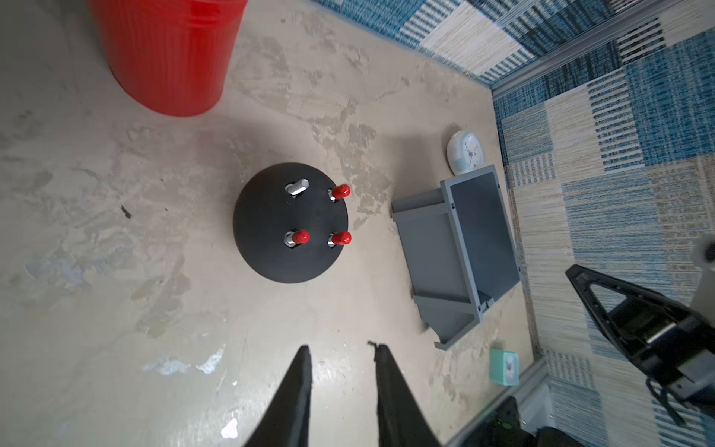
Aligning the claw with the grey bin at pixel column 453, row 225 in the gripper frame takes 5.8in to the right and 3.0in down.
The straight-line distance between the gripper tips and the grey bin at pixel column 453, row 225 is 11.4in.
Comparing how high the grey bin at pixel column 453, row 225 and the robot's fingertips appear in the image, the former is higher.
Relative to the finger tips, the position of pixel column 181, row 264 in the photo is higher.
